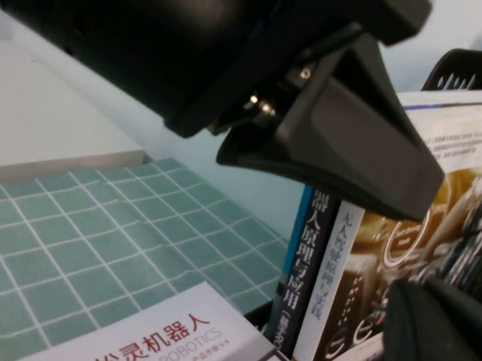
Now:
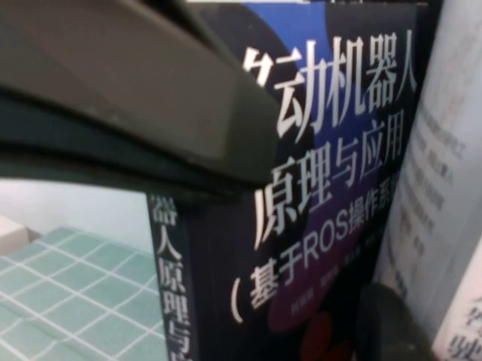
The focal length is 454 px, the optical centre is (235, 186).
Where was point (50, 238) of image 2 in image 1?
[162, 164]
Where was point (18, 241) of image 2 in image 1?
[136, 160]
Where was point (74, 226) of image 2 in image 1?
[181, 161]
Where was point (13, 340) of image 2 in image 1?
[131, 233]
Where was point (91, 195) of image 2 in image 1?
[204, 142]
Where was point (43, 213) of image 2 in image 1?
[160, 142]
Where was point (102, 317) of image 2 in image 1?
[194, 238]
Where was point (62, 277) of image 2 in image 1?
[169, 198]
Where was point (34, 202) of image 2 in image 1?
[155, 132]
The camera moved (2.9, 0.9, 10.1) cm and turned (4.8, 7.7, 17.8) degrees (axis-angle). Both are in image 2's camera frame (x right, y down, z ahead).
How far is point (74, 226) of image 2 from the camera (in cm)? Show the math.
Match in image 1: (181, 161)
Lens distortion: small
Without the rotation = (181, 161) rotated by (-4.8, -7.7, -17.8) degrees = (119, 226)
Disparity in x = 119 - 74 = 45 px
Pixels from centre = 119 - 235 = -116 px
Depth = (focal length × move right - pixels from centre × move ahead) / disparity = (454 × 2.9 - (-116) × 10.1) / 45 = (1316.6 - (-1171.6)) / 45 = 2488.2 / 45 = 55.3 cm
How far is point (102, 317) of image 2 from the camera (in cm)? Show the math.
Match in image 1: (194, 238)
Lens distortion: small
Without the rotation = (194, 238) rotated by (-4.8, -7.7, -17.8) degrees = (156, 298)
Disparity in x = 156 - 102 = 54 px
Pixels from centre = 156 - 235 = -79 px
Depth = (focal length × move right - pixels from centre × move ahead) / disparity = (454 × 2.9 - (-79) × 10.1) / 54 = (1316.6 - (-797.9)) / 54 = 2114.5 / 54 = 39.2 cm
